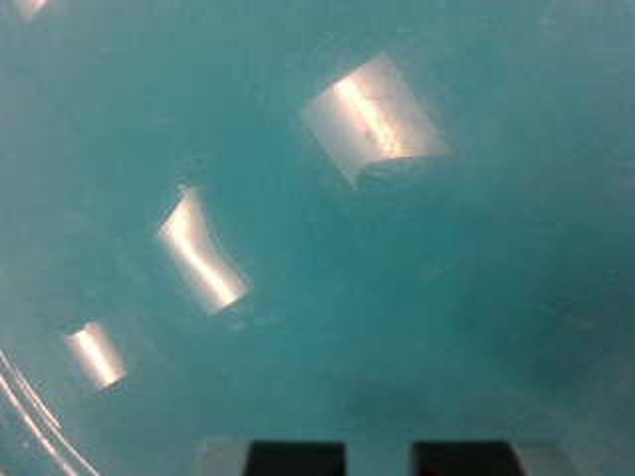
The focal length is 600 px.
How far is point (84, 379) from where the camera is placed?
12.0 cm

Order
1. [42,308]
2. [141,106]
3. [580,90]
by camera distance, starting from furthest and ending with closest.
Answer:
[42,308] → [141,106] → [580,90]

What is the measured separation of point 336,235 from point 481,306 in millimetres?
22

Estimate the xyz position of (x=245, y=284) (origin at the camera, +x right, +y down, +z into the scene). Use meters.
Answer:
(-0.013, 0.008, 0.097)

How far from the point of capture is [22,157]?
0.12 meters

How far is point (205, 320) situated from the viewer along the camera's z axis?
0.336 feet

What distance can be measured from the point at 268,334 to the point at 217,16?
4.9cm

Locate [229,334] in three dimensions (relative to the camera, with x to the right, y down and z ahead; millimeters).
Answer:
(-16, 16, 100)

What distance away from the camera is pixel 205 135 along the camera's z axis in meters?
0.10

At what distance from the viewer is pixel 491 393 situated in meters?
0.08

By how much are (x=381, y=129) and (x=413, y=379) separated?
0.04 meters

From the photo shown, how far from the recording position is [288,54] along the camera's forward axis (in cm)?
8.5

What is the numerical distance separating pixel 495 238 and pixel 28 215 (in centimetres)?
9.0

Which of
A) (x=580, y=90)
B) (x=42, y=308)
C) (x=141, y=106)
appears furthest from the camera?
(x=42, y=308)

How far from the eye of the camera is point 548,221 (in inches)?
2.87

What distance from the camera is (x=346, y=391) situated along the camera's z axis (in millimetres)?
91

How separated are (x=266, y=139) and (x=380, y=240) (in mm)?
23

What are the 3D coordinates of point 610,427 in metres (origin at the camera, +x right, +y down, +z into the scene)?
(0.034, 0.023, 0.074)

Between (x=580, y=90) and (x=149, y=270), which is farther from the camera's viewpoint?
(x=149, y=270)

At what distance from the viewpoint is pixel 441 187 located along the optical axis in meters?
0.08

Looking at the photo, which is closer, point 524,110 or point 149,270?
point 524,110
